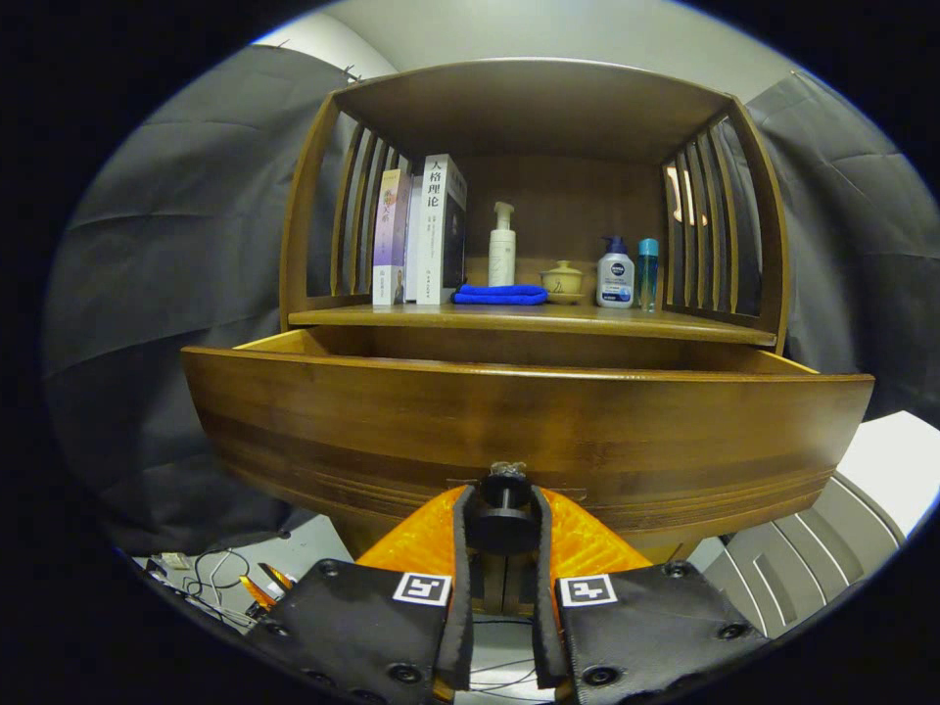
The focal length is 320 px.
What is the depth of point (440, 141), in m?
0.452
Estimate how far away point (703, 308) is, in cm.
42.0
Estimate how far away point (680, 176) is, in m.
0.426
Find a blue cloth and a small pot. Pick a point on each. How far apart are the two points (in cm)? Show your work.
Blue cloth: at (523, 295), depth ≈ 45.9 cm
Small pot: at (562, 280), depth ≈ 50.4 cm
Difference in the image plane ≈ 7.8 cm
Depth difference = 50.4 − 45.9 = 4.5 cm
Total distance = √(difference in the image plane² + depth difference²) = √(7.8² + 4.5²) = 9.0 cm
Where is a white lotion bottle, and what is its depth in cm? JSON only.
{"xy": [500, 260], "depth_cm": 48.9}
